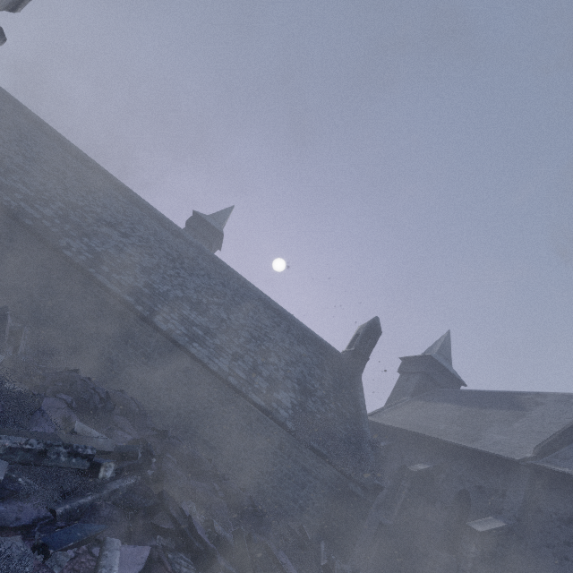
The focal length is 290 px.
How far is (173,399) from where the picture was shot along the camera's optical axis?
1117 cm

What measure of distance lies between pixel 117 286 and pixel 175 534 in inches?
389

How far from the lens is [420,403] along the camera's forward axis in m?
23.0

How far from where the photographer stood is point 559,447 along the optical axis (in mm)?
12219

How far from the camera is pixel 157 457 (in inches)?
234

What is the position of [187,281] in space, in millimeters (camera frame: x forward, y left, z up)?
(15414, 5323, 265)

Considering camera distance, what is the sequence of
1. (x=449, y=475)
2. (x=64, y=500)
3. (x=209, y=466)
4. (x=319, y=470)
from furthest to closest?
(x=449, y=475) > (x=319, y=470) > (x=209, y=466) > (x=64, y=500)

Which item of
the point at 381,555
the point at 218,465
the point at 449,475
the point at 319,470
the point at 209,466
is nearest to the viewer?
the point at 209,466

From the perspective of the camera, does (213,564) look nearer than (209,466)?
Yes

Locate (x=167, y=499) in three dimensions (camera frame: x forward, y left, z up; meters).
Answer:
(4.82, 1.99, -3.57)

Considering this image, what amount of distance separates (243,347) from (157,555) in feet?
32.7

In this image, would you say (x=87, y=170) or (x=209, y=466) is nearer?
(x=209, y=466)

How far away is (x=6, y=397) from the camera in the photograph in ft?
15.3

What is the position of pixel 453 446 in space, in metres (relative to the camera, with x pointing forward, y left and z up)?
(15.12, -8.82, -8.44)

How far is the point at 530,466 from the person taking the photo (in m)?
11.6

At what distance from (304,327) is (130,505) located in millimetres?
16129

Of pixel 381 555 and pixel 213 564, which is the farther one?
pixel 381 555

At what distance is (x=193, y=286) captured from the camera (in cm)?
1539

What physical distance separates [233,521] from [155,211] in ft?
61.4

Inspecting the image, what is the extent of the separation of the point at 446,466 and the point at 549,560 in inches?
202

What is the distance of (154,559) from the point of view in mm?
4020

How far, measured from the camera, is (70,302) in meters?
11.2

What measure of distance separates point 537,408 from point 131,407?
1992 cm
